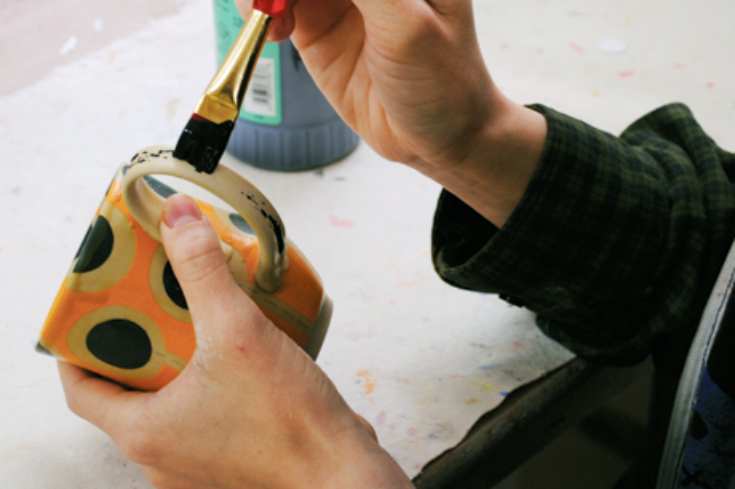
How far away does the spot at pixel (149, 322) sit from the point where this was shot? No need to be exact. 42 cm.
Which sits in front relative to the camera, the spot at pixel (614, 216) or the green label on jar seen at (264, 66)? The spot at pixel (614, 216).
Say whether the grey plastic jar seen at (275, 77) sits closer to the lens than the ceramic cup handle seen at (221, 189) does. No.
